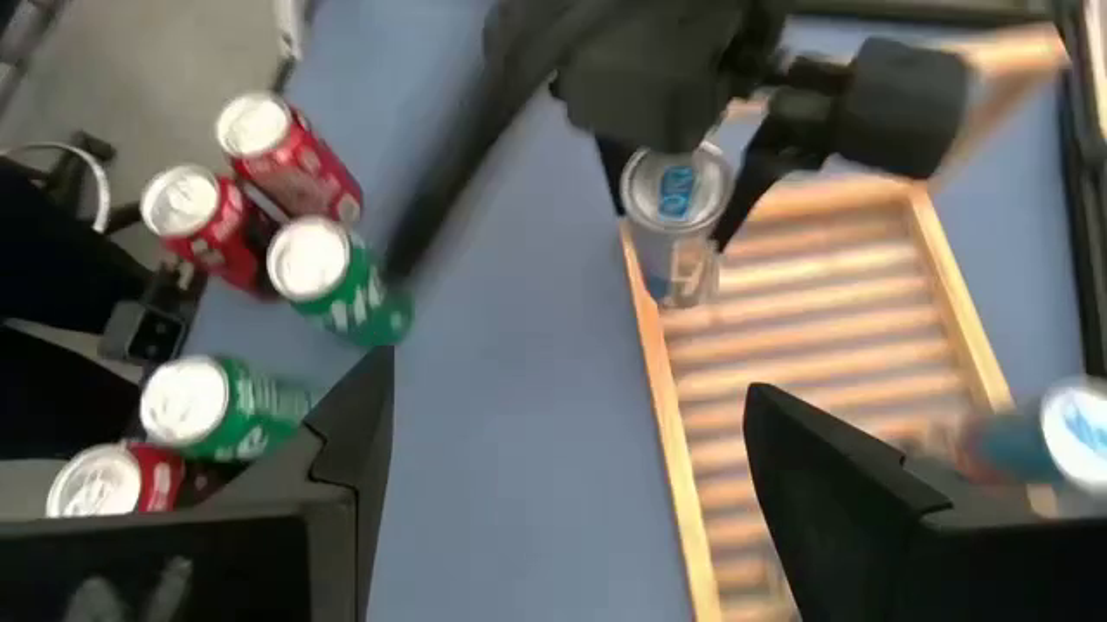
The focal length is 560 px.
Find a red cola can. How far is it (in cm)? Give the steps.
Position in the image: (204, 218)
Opposite edges: (198, 264), (238, 188)
Size in pixels = √((238 - 198)² + (264 - 188)²) = 86 px
True size ≈ 6.1 cm
Distance from the camera = focal length · true size / size in pixels = 560 · 6.1 / 86 = 39.7 cm
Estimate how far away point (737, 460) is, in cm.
41.2
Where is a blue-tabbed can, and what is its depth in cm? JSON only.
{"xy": [675, 184], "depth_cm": 26.1}
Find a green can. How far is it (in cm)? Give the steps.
Position in the image: (220, 412)
Opposite edges: (204, 458), (241, 363)
Size in pixels = √((241 - 204)² + (458 - 363)²) = 102 px
True size ≈ 6.0 cm
Distance from the camera = focal length · true size / size in pixels = 560 · 6.0 / 102 = 32.9 cm
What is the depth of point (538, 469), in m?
0.422
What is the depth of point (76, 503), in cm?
31.5
